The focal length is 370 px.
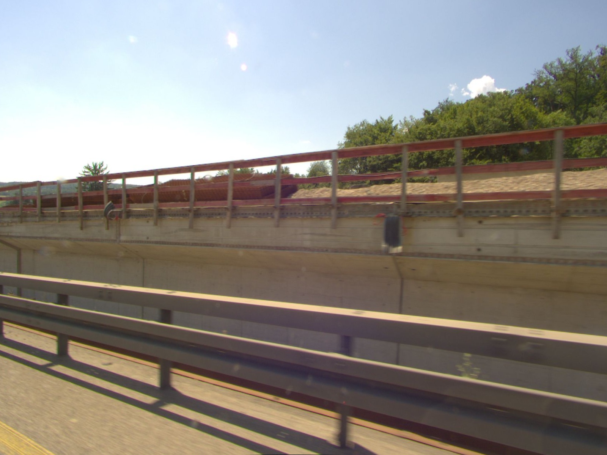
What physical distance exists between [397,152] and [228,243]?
537cm

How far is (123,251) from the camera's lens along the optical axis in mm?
14207

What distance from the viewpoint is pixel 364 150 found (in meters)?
8.70

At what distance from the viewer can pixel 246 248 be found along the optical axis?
34.5 ft

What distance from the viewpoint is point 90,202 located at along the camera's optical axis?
596 inches

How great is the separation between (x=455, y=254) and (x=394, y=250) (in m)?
1.23

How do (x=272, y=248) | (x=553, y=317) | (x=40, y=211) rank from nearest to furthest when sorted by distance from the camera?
1. (x=553, y=317)
2. (x=272, y=248)
3. (x=40, y=211)

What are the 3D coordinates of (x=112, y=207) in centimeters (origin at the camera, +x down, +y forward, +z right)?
(-67, 1268, -662)

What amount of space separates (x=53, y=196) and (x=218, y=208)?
9.11 metres

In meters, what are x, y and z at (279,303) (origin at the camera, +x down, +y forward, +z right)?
(2.23, 11.28, -0.73)

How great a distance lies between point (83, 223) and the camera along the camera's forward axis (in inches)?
558

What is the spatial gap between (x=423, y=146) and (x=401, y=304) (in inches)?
151

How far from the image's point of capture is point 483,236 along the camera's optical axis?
7.64 meters

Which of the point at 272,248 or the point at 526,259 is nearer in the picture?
the point at 526,259

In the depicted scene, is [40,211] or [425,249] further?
[40,211]

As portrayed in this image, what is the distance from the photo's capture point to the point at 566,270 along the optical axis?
7.09 meters

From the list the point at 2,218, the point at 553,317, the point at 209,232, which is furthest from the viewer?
the point at 2,218

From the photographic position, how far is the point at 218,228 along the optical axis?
1099cm

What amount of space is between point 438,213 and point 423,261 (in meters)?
1.07

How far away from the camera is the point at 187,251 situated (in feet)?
39.3

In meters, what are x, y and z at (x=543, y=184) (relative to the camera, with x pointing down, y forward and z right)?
(-0.97, 8.97, 5.64)

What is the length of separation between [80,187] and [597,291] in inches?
631
